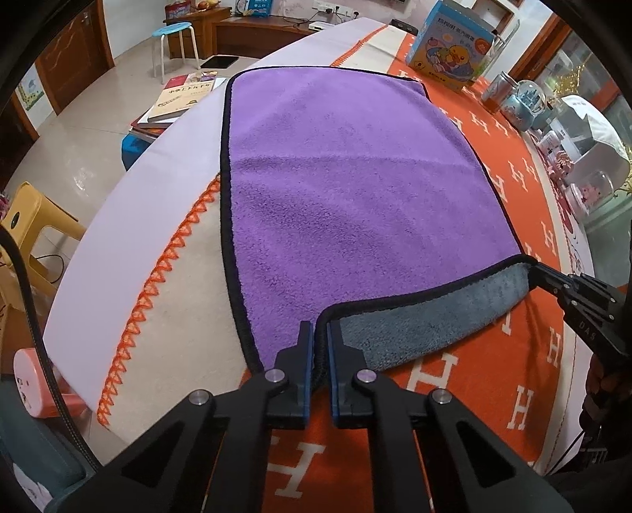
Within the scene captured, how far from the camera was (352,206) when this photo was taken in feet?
0.559

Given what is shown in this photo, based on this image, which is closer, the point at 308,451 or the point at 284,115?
the point at 308,451

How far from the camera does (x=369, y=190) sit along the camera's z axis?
0.179 metres

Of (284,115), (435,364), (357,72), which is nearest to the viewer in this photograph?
(435,364)

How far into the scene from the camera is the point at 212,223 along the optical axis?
0.494 feet

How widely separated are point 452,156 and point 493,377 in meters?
0.236

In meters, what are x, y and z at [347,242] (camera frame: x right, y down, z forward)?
(0.022, -0.017, 0.160)

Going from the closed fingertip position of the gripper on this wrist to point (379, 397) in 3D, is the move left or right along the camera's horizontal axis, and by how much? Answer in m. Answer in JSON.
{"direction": "right", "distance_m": 0.020}

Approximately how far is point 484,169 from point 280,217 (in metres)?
0.261

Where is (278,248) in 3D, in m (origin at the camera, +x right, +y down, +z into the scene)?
(-0.022, -0.012, 0.148)

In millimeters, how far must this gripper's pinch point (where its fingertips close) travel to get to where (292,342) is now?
14

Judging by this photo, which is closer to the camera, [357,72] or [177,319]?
[177,319]

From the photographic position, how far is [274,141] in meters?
0.177

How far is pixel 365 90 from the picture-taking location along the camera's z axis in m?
0.236

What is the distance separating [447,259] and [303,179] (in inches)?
5.09

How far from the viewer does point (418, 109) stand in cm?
24.6

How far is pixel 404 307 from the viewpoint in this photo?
13.4cm

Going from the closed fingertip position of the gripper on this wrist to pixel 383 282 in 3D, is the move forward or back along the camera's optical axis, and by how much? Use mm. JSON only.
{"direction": "forward", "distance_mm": 26}

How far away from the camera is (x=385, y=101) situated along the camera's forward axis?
0.234 meters

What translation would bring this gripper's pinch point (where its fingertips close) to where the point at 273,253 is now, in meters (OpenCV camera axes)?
(-0.025, -0.043, 0.016)

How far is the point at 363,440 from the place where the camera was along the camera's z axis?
12.3 cm

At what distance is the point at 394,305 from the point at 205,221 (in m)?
0.130

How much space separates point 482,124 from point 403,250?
37.7 centimetres

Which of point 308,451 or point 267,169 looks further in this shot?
point 267,169

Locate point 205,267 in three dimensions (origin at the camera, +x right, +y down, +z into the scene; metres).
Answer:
(-0.068, 0.000, 0.141)

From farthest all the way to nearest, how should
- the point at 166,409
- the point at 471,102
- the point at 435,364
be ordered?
the point at 471,102
the point at 435,364
the point at 166,409

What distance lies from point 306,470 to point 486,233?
9.95 inches
